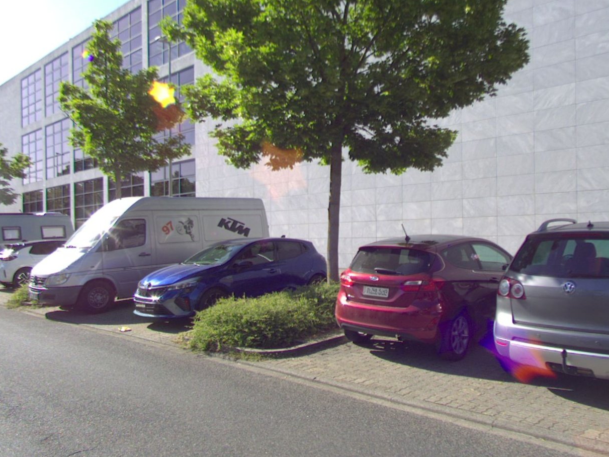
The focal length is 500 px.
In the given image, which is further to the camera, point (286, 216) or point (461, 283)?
point (286, 216)

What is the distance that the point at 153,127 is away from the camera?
1362cm

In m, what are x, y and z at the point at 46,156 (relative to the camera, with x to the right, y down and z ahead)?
(-20.30, -5.49, 40.72)

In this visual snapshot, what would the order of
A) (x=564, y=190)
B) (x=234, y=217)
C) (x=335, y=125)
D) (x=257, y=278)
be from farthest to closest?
(x=564, y=190)
(x=234, y=217)
(x=257, y=278)
(x=335, y=125)

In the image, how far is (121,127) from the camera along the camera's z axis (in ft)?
44.2

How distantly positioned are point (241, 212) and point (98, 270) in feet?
12.7

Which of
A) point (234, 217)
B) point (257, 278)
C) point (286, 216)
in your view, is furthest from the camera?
point (286, 216)

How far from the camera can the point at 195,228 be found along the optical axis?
12010 mm

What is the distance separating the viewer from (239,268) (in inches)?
358

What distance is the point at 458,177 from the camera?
16059 mm

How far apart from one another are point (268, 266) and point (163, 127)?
20.5ft

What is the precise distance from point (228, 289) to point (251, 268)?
2.04ft

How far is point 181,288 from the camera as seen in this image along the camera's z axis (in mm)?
8291

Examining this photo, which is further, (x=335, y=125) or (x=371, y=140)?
(x=371, y=140)

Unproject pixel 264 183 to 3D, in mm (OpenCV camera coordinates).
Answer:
(-1755, -1938, 22601)

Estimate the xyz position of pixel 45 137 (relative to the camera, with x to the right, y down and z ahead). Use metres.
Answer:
(-20.31, -6.98, 40.65)

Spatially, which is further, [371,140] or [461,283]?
[371,140]

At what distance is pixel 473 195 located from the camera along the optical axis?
15667mm

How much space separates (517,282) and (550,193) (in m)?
10.5

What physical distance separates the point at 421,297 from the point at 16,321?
7.58 meters

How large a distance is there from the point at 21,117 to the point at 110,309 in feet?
134

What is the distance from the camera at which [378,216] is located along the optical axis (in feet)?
59.9

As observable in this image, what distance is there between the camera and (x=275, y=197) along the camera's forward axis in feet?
72.5
